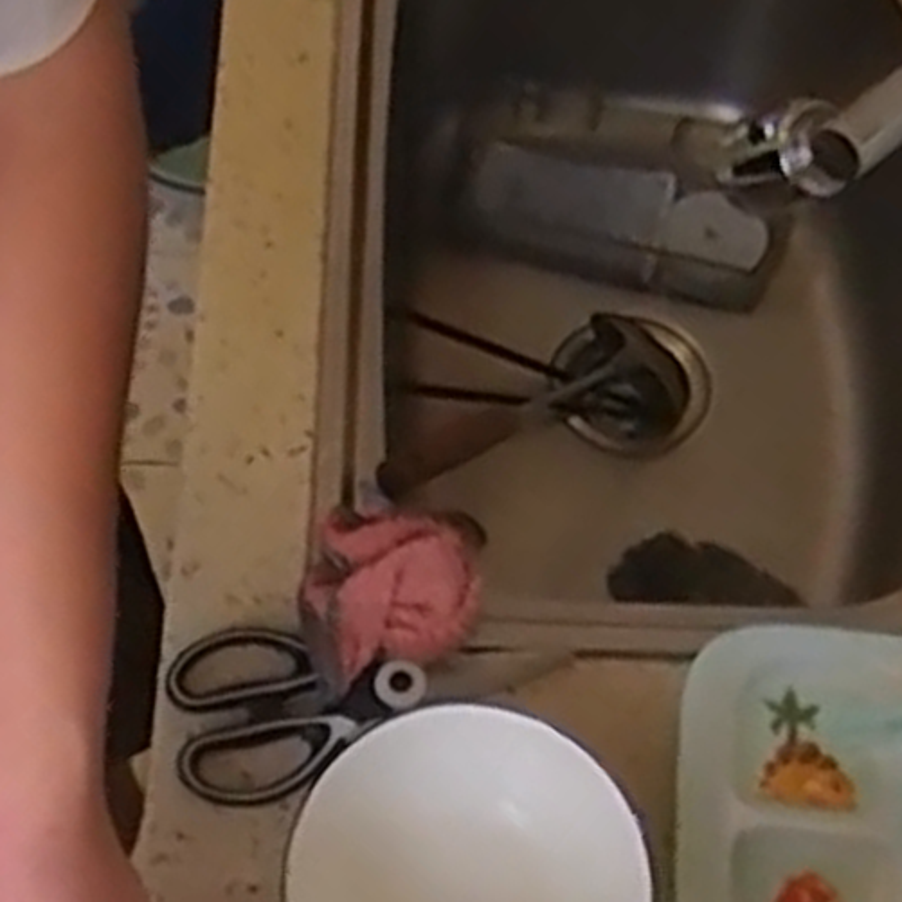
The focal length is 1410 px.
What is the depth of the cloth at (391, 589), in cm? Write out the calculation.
Endpoints: (299, 603), (480, 603)
Real size ≈ 8.8 cm
Size in pixels = 480 - 299 = 181 px
Depth = focal length * real size / size in pixels = 1410 * 8.8 / 181 = 68.6 cm
